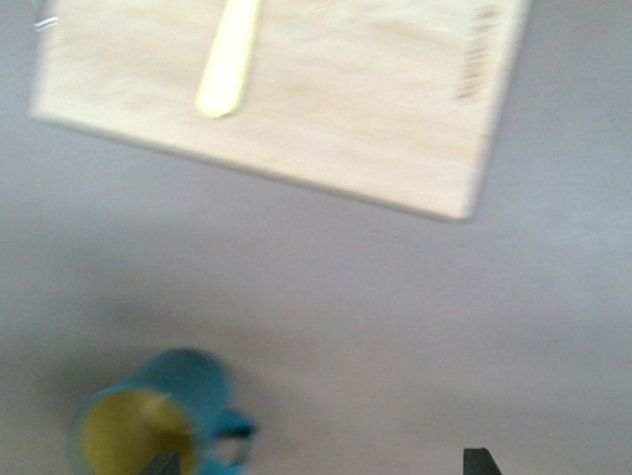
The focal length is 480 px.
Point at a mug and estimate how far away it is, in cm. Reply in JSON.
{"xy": [107, 442], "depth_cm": 33.5}
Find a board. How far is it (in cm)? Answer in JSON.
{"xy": [376, 87], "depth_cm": 35.3}
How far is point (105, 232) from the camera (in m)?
0.37
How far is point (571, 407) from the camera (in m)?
0.41
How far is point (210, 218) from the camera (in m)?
0.37
